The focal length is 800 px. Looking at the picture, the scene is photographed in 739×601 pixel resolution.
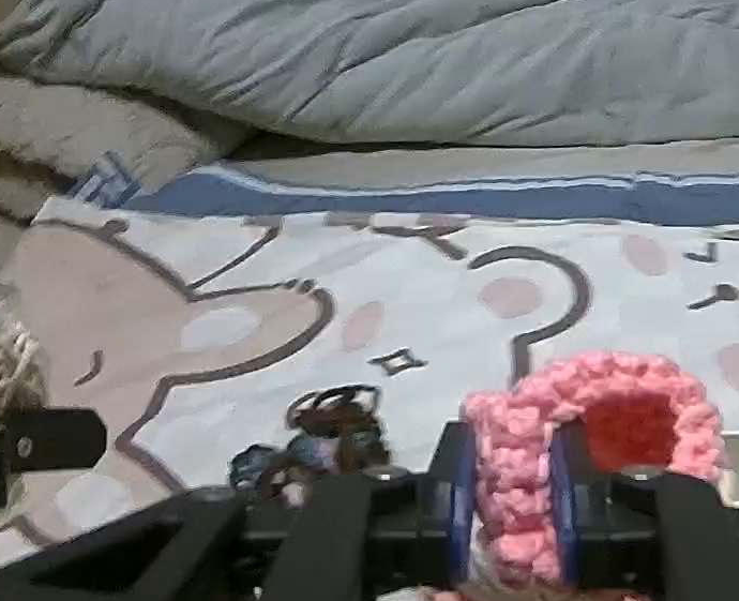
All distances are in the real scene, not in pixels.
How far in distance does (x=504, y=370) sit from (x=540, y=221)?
172mm

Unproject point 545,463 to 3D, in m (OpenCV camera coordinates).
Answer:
(0.027, 0.025, 0.120)

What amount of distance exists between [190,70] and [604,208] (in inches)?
17.30

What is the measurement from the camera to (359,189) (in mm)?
736

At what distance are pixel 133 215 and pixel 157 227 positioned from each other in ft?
0.11

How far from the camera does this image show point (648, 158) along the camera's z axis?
696 millimetres

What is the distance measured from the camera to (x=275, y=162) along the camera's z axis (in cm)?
84.0

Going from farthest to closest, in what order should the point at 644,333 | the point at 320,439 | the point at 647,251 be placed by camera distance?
the point at 647,251
the point at 644,333
the point at 320,439

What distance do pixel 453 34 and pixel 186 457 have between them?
0.50 m

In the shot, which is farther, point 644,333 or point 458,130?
point 458,130

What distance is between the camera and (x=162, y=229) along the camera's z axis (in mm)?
695

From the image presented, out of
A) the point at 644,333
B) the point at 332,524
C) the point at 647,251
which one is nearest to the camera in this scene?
the point at 332,524

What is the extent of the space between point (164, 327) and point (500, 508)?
52.6 cm

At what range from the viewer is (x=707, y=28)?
0.69 m

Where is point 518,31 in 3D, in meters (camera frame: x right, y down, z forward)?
(0.144, -0.267, 0.752)

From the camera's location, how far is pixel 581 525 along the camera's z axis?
0.09m

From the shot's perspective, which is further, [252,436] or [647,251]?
[647,251]

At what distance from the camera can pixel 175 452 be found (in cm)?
50.1

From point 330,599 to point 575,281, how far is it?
496 millimetres

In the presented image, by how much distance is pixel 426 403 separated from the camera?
0.48m

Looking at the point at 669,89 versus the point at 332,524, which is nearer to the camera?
the point at 332,524

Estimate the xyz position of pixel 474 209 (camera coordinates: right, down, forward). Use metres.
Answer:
(0.086, -0.074, 0.647)

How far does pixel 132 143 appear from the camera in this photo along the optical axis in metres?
0.81
